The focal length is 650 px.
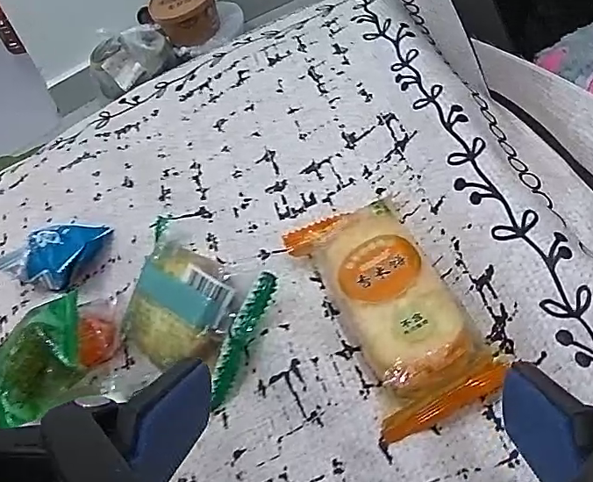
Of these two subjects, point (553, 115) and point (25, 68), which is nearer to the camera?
point (553, 115)

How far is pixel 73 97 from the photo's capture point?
55.24 inches

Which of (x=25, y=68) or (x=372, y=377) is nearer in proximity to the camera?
(x=372, y=377)

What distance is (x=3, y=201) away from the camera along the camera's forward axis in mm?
416

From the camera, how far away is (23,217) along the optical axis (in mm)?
400

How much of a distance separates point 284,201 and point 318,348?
0.309ft

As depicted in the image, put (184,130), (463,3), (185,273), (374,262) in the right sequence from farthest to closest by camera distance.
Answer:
(184,130) → (463,3) → (185,273) → (374,262)

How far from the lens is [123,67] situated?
1213 millimetres

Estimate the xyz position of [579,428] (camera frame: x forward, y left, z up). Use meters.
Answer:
(0.092, -0.043, -0.030)

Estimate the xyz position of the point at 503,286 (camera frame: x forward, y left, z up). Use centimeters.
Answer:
(23.1, -7.6, -1.7)

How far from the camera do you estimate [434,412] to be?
219mm

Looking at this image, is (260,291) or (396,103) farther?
(396,103)

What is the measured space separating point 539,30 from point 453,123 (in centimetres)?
6.8

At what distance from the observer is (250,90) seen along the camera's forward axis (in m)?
0.380

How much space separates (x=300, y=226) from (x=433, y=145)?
7.4cm

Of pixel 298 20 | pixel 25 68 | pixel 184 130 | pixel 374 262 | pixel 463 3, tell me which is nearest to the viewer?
pixel 374 262

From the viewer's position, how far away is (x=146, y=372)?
285 millimetres

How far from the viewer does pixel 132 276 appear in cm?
32.8

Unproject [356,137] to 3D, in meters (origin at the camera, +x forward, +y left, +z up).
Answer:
(0.328, -0.030, 0.052)

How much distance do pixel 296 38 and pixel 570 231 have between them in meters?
0.226

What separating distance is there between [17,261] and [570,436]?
1.017 feet

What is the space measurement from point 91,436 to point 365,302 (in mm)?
165

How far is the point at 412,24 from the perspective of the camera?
35.2cm
